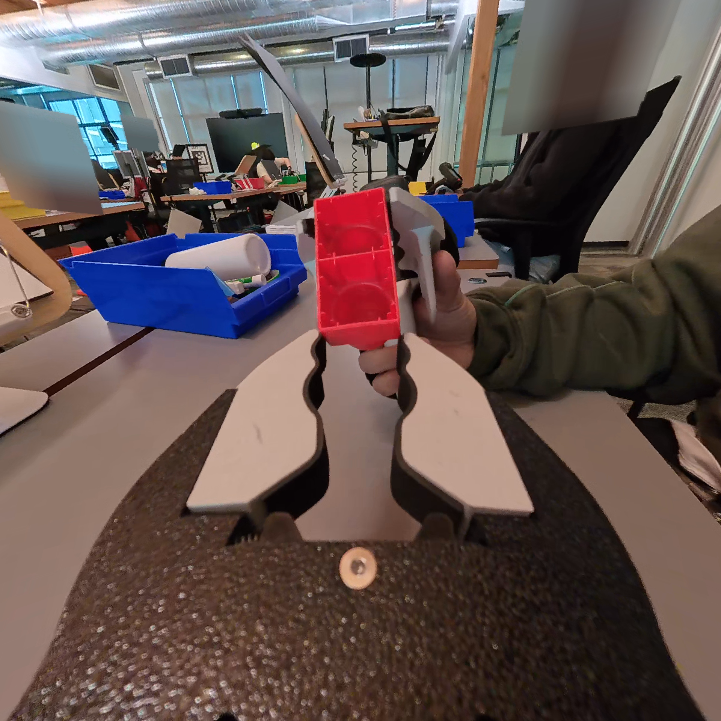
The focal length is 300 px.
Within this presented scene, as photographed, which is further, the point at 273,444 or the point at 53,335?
the point at 53,335

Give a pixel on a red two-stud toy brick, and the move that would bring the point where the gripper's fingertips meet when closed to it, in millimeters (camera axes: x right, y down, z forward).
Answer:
(355, 269), offset (-2, -30, -10)

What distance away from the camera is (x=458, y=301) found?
0.704 feet

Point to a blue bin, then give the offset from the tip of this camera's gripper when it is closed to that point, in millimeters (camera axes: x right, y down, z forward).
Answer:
(156,288), offset (-275, -86, 266)

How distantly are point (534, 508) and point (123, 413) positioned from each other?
36.5cm

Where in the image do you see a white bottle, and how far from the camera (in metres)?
(222,253), 0.498 metres

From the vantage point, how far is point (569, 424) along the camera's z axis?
261mm

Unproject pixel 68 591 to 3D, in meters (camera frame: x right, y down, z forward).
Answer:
(-0.166, 0.131, 0.172)

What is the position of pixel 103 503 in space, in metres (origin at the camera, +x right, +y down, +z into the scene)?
(-0.187, 0.104, 0.220)

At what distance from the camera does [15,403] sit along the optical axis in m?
0.319

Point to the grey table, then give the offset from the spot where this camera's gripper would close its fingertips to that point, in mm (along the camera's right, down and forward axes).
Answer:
(117, 409), offset (-248, 61, 166)

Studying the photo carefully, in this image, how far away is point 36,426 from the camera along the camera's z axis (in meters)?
0.295

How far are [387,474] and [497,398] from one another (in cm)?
15.9

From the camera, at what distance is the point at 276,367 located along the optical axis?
0.102 m

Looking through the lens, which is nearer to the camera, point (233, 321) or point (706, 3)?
point (233, 321)

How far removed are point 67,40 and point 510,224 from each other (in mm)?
7536

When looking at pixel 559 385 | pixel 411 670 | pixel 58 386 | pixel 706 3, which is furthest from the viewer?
pixel 706 3

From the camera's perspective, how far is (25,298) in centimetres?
27.0

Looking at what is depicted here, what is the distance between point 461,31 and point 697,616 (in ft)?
20.563

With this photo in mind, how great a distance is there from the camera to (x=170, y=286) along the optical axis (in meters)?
0.396

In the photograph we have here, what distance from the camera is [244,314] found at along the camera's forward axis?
411 millimetres
